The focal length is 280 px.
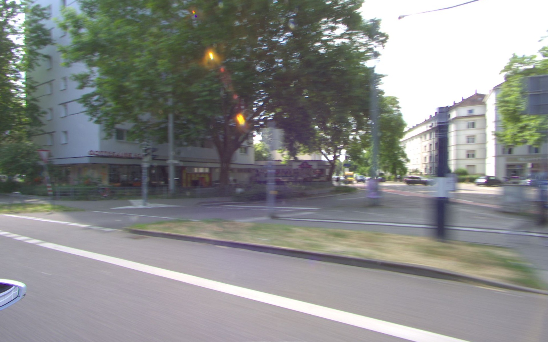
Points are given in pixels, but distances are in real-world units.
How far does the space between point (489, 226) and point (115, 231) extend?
35.4 ft

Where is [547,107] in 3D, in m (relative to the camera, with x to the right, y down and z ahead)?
(8.47, -2.07, 8.69)

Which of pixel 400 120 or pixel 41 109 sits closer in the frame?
pixel 41 109

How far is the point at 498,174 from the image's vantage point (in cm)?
4958

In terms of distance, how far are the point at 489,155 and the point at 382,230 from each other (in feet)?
199

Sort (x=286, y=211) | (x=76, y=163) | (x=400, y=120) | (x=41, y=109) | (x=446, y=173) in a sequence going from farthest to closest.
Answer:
1. (x=400, y=120)
2. (x=41, y=109)
3. (x=76, y=163)
4. (x=286, y=211)
5. (x=446, y=173)

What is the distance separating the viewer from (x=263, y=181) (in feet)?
144

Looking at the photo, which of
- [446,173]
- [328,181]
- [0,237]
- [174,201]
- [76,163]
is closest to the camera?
[446,173]

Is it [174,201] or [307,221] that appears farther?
[174,201]

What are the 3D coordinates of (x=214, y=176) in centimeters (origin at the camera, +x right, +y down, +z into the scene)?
(-860, 9, 4040)

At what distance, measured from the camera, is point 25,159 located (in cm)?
2101

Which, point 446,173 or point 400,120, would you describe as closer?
point 446,173

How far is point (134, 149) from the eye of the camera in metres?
29.8

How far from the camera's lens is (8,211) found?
45.2 ft

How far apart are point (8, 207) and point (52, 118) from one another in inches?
888

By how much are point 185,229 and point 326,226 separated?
415 cm

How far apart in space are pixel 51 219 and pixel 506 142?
52.5m

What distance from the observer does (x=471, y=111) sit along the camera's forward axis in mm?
62097

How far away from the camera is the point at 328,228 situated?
8237 mm

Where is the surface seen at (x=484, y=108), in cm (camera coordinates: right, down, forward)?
(4357, -1346, 5806)

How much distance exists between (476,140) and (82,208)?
6880 centimetres

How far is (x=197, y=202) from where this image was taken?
18.2 meters

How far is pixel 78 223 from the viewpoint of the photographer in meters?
9.82
